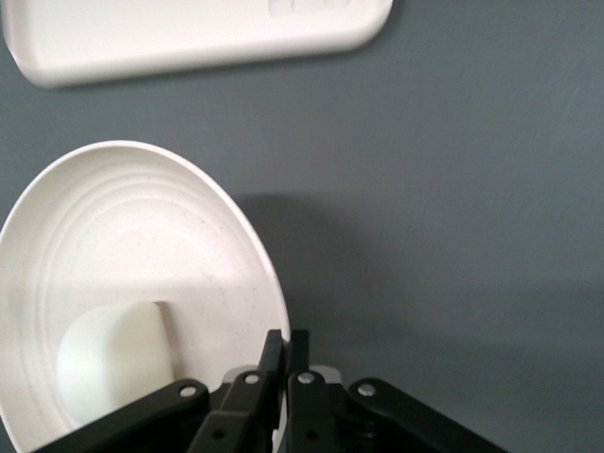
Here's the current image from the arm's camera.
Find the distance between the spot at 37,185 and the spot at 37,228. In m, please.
0.024
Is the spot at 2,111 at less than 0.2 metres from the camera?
no
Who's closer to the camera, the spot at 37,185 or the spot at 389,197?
spot at 37,185
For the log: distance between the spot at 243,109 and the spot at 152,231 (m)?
0.132
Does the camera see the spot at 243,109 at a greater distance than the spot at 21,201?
yes
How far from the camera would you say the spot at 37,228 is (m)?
0.182
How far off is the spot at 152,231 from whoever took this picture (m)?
0.186
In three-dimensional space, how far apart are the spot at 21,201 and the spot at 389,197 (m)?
0.215
